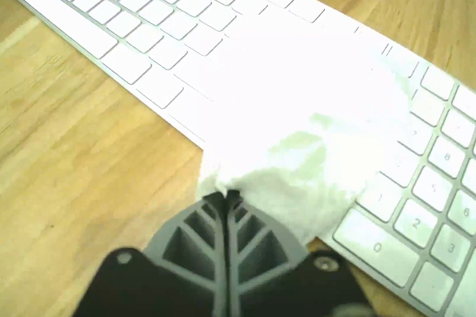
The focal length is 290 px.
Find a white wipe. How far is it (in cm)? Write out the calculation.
Location: (313, 117)
Edges: (221, 92), (385, 160)
Size in pixels = √((385 - 221)² + (160 - 92)²) = 178 px
True size ≈ 8.3 cm
Depth = focal length × true size / size in pixels = 290 × 8.3 / 178 = 13.5 cm
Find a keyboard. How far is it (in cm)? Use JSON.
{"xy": [149, 5], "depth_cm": 17.4}
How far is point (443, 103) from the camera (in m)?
0.136
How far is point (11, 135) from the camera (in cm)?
14.1
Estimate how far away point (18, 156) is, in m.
0.135
